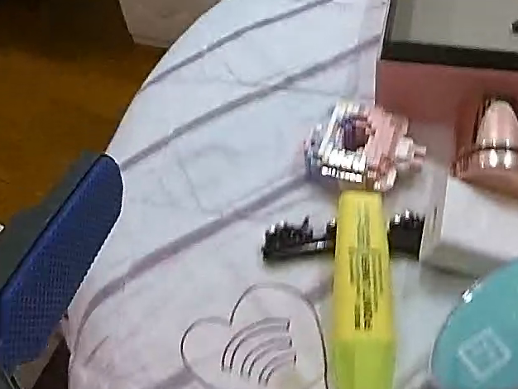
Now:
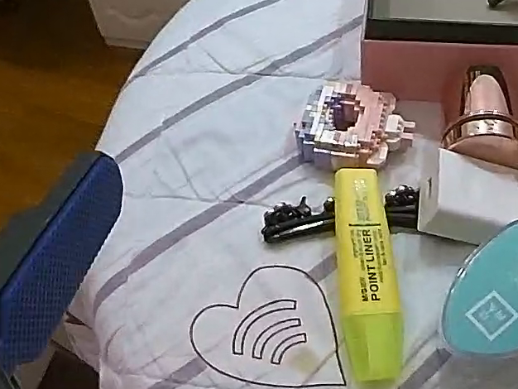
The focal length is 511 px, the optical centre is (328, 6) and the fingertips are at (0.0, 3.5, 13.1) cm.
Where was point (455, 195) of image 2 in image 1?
[460, 225]
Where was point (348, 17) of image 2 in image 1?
[368, 35]
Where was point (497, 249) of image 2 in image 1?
[497, 284]
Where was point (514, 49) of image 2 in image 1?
out of view
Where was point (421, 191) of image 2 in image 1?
[426, 218]
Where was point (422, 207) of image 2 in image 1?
[426, 235]
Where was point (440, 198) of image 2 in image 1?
[444, 227]
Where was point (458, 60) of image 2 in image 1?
[474, 86]
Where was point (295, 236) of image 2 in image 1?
[294, 256]
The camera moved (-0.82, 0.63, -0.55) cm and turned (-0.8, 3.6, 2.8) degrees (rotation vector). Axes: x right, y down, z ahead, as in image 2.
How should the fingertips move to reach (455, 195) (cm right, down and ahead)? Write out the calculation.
Same point in image 1: (460, 225)
Lens distortion: too large to triangulate
Depth by eye ~ 21.6 cm
Right of the camera ~ 5.8 cm
Down from the camera ~ 8.6 cm
From the fingertips = (right, down, depth) - fingertips = (5.8, 8.6, 21.6) - (0.0, 3.5, 13.1) = (5.8, 5.1, 8.5) cm
Between the fingers? no
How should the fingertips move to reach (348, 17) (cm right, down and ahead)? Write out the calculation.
Same point in image 1: (368, 35)
Lens distortion: small
Without the rotation = (368, 35) rotated by (0.8, -3.6, -2.8) degrees = (337, 27)
Shift in x = 337 - 348 = -11 px
Pixels from centre = 337 - 328 = 9 px
Depth = (focal length * move right - pixels from centre * move ahead) / shift = (511 * (-0.82) - 9 * (-0.55)) / (-11) = (-419.02 - (-4.95)) / (-11) = -414.07 / (-11) = 37.6 cm
Right of the camera = (x - centre x) * depth / focal length = (348 - 328) * 37.6 / 511 = 1.5 cm
Down from the camera = (y - centre y) * depth / focal length = (17 - 6) * 37.6 / 511 = 0.8 cm
From the fingertips = (right, down, depth) - fingertips = (1.5, 0.8, 37.6) - (0.0, 3.5, 13.1) = (1.5, -2.7, 24.5) cm
Between the fingers? no
